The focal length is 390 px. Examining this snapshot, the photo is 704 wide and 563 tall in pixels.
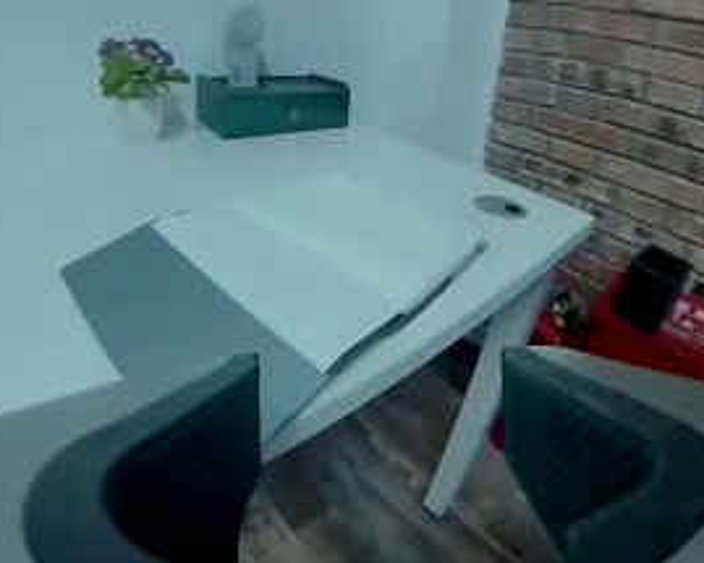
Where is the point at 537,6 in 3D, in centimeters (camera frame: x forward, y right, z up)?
(66.7, 41.5, 58.6)

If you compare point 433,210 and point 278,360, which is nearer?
point 278,360

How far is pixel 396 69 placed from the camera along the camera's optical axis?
2.621 ft

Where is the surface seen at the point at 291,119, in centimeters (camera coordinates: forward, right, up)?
(59.4, -10.1, 25.6)

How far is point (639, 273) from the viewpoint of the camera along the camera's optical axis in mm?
565

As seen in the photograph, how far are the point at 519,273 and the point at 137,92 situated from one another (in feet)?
1.667

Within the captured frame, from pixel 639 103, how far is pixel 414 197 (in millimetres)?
566

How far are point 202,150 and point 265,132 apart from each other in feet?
0.379

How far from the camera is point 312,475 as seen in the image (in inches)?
36.51

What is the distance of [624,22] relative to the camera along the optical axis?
55.4 cm

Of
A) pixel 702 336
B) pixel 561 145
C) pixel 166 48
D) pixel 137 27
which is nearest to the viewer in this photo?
pixel 137 27

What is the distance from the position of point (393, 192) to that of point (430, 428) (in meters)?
0.786

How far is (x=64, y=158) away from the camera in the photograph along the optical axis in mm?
440

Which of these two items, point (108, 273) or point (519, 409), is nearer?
point (519, 409)

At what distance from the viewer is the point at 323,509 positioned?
0.864 meters

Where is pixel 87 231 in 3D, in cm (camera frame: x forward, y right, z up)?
(31.8, -23.3, 3.2)

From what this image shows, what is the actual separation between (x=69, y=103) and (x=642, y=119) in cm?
101.8

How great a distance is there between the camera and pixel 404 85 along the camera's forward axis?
80.0cm

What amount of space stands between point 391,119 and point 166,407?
0.900 m

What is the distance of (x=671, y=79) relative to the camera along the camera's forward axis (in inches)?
21.18

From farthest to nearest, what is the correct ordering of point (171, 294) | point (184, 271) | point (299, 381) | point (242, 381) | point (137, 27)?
point (137, 27) → point (184, 271) → point (171, 294) → point (299, 381) → point (242, 381)

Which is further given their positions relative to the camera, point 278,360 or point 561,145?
point 561,145

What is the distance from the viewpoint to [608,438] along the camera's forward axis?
0.060 meters
